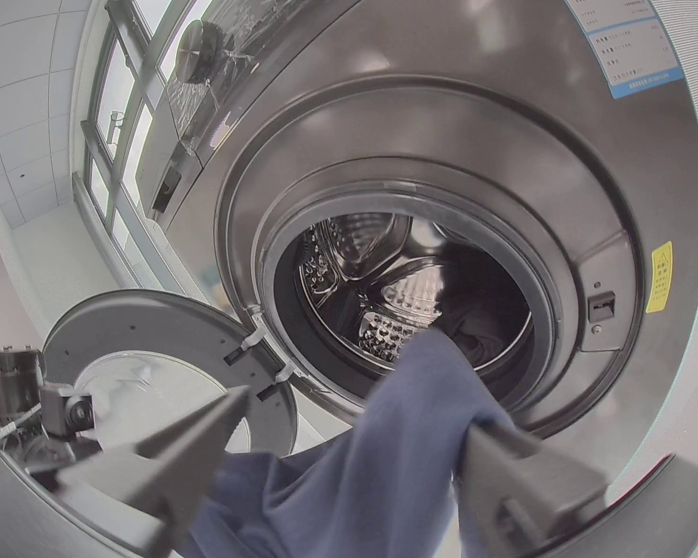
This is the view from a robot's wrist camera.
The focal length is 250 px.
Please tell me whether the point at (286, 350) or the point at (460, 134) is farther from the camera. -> The point at (286, 350), I'd say.
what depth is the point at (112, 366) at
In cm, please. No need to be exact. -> 24cm from the camera.
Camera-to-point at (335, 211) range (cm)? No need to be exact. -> Somewhere near 19cm.
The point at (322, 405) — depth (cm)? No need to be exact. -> Around 40cm.
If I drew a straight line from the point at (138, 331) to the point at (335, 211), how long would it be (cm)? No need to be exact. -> Looks like 31cm.
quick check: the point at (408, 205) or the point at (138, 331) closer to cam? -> I'd say the point at (408, 205).
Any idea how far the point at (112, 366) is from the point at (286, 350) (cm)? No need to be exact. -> Straight line: 26cm.
